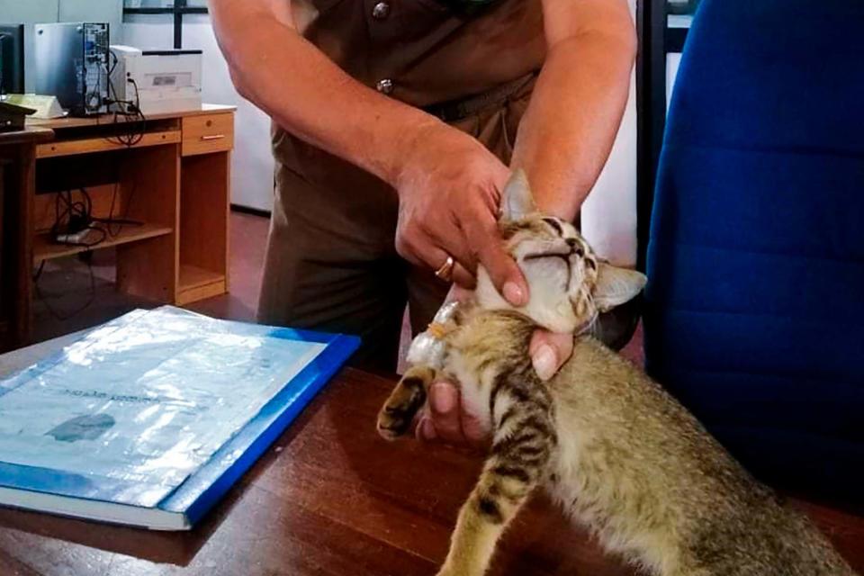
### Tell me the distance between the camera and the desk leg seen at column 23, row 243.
Around 16.2 ft.

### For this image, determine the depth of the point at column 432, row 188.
Around 9.5 ft.

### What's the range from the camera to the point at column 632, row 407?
Around 9.2 ft.

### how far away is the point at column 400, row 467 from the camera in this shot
Around 9.3 ft.

